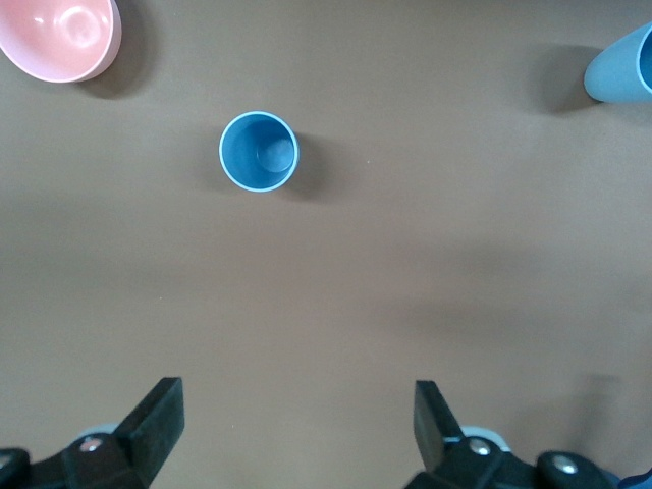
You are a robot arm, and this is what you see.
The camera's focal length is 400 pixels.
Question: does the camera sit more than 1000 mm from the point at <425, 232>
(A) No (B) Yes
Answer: (A) No

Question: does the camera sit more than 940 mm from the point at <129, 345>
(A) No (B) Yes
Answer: (A) No

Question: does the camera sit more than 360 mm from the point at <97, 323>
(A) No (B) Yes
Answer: (B) Yes

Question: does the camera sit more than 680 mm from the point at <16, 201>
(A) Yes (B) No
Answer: (B) No

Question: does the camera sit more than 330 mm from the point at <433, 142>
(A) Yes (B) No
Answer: (A) Yes

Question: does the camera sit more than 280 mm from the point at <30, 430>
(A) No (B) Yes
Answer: (B) Yes

